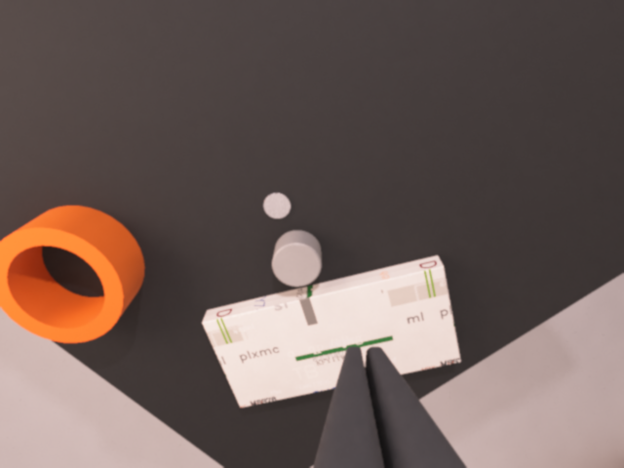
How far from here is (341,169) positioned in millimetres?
360

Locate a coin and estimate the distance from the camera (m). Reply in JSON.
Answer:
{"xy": [277, 205], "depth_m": 0.371}

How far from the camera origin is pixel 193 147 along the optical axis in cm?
35.4

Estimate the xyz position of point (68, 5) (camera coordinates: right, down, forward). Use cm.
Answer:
(-17.2, -16.2, 31.4)

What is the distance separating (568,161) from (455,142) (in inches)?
3.67

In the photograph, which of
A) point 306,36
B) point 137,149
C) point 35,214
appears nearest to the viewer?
point 306,36

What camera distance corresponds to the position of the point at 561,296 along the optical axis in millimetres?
406

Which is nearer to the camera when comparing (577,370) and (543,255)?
(543,255)

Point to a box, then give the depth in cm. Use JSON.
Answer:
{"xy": [330, 322], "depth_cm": 39.4}

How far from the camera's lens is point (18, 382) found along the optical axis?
128.4 cm

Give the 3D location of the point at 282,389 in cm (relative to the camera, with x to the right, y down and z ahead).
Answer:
(-2.9, 14.9, 42.5)

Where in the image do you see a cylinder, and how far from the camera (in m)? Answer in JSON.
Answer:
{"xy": [296, 258], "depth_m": 0.361}

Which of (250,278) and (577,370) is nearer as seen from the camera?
(250,278)

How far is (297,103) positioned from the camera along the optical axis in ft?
1.114

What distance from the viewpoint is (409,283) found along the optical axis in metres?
0.377

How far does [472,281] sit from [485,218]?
6.1cm

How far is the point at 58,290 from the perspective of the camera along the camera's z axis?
15.80 inches

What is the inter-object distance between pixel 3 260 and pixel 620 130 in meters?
0.489

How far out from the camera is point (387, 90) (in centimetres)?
33.5

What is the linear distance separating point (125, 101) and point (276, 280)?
191 millimetres
